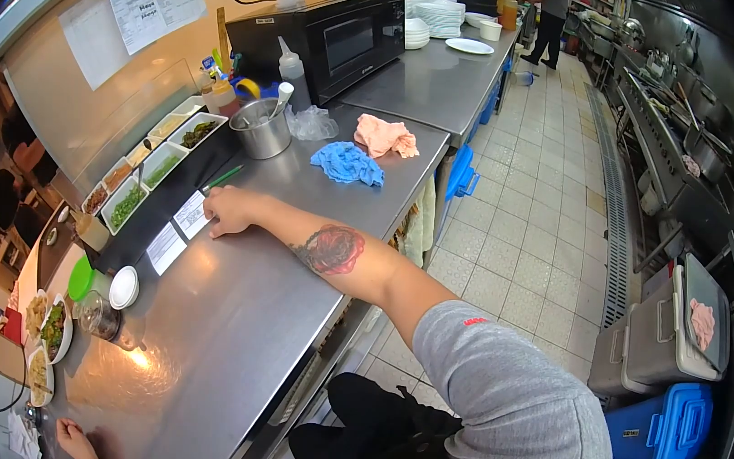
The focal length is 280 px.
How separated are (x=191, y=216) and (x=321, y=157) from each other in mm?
280

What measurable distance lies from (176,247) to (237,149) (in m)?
0.269

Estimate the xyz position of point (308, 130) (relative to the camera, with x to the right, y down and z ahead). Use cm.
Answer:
(-11.8, -20.4, 54.6)

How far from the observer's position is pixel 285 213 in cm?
36.8

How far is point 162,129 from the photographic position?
55.5cm

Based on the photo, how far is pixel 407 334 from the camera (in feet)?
0.911

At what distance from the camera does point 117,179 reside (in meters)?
0.484

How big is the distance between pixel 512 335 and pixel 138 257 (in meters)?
0.622

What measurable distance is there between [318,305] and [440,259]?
1039 millimetres

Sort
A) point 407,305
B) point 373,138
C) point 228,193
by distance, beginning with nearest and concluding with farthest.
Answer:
point 407,305
point 228,193
point 373,138

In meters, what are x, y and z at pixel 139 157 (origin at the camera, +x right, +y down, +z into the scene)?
(-0.562, -0.190, 0.510)

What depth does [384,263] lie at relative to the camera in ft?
1.061

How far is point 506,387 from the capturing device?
0.520 ft

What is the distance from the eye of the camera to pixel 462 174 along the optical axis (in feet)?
2.903

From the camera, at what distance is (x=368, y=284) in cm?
32.8

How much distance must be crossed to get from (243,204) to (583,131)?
2764 millimetres

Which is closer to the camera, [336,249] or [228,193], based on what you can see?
[336,249]

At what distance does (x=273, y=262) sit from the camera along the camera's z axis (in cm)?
39.6

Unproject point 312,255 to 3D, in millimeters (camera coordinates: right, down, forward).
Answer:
(-68, 32, 344)

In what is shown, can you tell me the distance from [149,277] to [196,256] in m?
0.116

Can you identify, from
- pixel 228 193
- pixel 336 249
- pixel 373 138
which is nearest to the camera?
pixel 336 249
